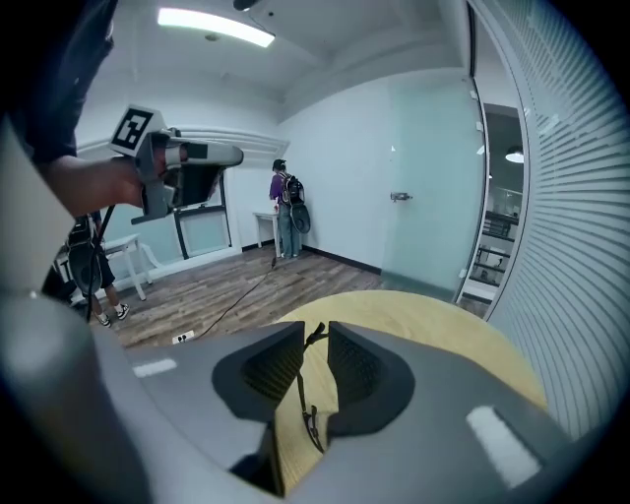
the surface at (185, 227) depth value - 2.1 m
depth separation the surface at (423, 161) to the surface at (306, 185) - 1.2 m
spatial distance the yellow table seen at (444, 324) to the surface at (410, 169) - 1.5 m
